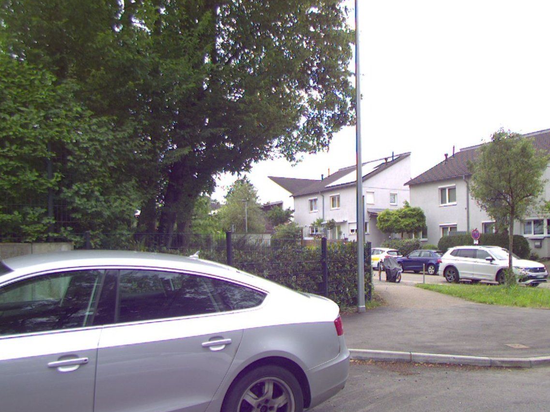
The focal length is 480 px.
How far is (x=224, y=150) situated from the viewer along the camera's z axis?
10.5 metres

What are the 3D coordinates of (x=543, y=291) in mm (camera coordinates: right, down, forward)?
(7303, 2228, 12704)

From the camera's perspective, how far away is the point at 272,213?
1979 inches

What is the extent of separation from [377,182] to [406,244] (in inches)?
505

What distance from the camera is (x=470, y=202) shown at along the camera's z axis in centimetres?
3366

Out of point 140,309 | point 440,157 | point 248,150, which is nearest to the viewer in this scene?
point 140,309

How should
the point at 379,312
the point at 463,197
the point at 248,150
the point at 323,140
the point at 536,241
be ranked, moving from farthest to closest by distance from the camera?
1. the point at 463,197
2. the point at 536,241
3. the point at 323,140
4. the point at 248,150
5. the point at 379,312

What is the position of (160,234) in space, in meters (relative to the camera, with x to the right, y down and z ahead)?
(-2.32, 0.56, 9.69)

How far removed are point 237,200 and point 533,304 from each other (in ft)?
158

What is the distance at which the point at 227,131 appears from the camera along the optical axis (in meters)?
11.2

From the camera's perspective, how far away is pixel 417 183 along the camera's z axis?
37.8 metres

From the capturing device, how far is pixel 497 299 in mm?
12505

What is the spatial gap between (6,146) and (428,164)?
38.0 meters

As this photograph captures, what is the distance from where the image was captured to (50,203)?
7558 millimetres

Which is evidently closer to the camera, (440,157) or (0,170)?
(0,170)

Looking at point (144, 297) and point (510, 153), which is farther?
point (510, 153)

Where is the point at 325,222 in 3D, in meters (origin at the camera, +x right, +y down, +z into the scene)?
(4.58, 1.44, 42.96)

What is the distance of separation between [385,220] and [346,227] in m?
10.4

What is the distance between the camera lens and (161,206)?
9257mm

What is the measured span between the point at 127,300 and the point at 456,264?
19.3m

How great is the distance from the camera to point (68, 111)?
21.3ft

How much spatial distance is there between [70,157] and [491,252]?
704 inches
